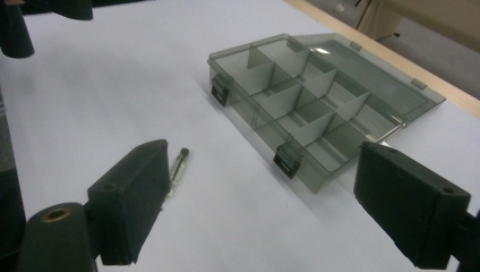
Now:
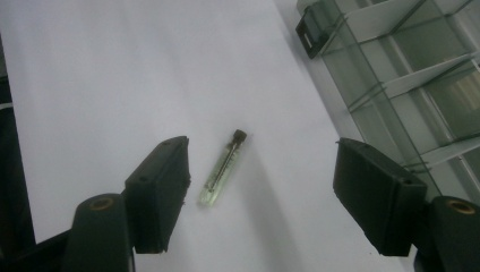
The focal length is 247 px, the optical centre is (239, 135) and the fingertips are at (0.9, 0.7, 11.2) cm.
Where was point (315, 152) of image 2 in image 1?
[237, 155]
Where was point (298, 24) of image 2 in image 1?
[211, 89]
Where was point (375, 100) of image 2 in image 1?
[266, 121]
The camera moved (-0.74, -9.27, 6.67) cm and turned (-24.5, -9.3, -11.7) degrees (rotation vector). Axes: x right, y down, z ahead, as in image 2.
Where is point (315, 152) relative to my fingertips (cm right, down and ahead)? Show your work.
Same point in image 1: (237, 155)
Lens distortion: small
Without the rotation = (237, 155) rotated by (24.5, 9.3, 11.7) degrees = (286, 49)
Parallax in y = 49 - 152 = -103 px
Pixels from centre = 49 - 135 = -86 px
Depth = (focal length * move down - pixels from centre * move ahead) / parallax = (247 * (-9.27) - (-86) * 6.67) / (-103) = (-2289.69 - (-573.62)) / (-103) = -1716.07 / (-103) = 16.7 cm
Right of the camera = (x - centre x) * depth / focal length = (315 - 239) * 16.7 / 247 = 5.1 cm
Down from the camera = (y - centre y) * depth / focal length = (152 - 135) * 16.7 / 247 = 1.1 cm
From the fingertips = (right, down, depth) - fingertips = (5.1, 1.1, 16.7) - (0.9, 0.7, 11.2) = (4.2, 0.4, 5.5) cm
Is that point where the fingertips would close? no
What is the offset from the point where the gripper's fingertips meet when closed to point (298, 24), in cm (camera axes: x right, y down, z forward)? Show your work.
Same point in image 1: (211, 89)
Lens distortion: small
Without the rotation = (211, 89) rotated by (24.5, 9.3, 11.7) degrees = (274, -39)
Parallax in y = -39 - 24 = -63 px
Pixels from centre = -39 - 135 = -174 px
Depth = (focal length * move down - pixels from centre * move ahead) / parallax = (247 * (-9.27) - (-174) * 6.67) / (-63) = (-2289.69 - (-1160.58)) / (-63) = -1129.11 / (-63) = 17.9 cm
Right of the camera = (x - centre x) * depth / focal length = (298 - 239) * 17.9 / 247 = 4.3 cm
Down from the camera = (y - centre y) * depth / focal length = (24 - 135) * 17.9 / 247 = -8.0 cm
From the fingertips = (right, down, depth) - fingertips = (4.3, -8.0, 17.9) - (0.9, 0.7, 11.2) = (3.4, -8.7, 6.7) cm
Is that point where the fingertips would close? no
